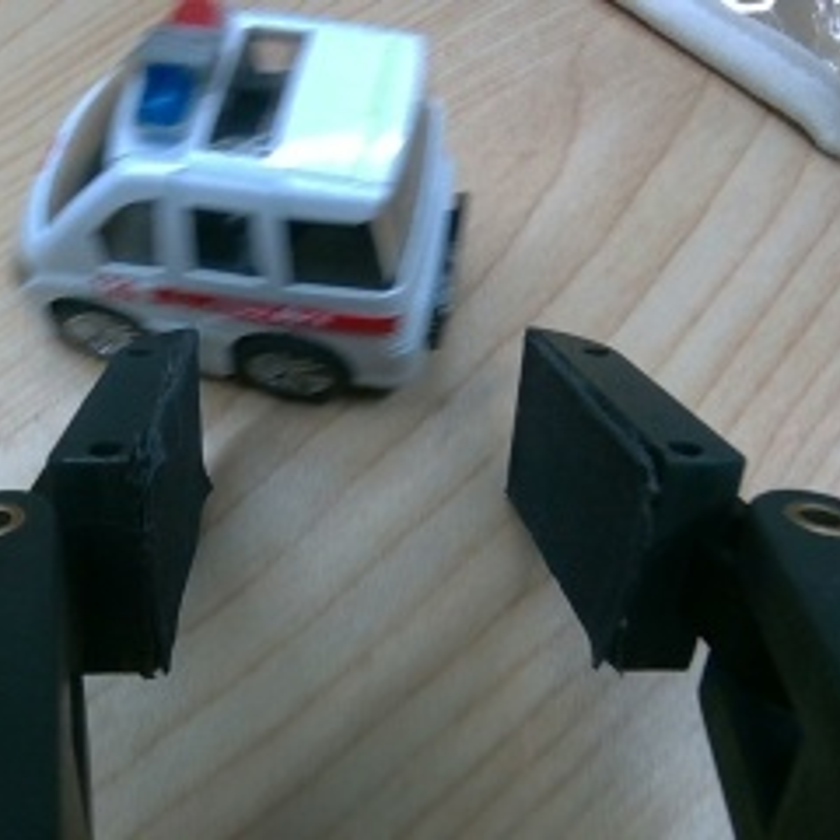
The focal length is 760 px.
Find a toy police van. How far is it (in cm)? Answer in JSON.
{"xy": [250, 201], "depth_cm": 9.3}
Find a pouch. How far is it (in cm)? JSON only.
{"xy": [827, 82], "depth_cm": 13.2}
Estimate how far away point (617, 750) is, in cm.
9.4
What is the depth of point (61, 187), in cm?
10.7
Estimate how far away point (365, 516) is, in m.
0.107
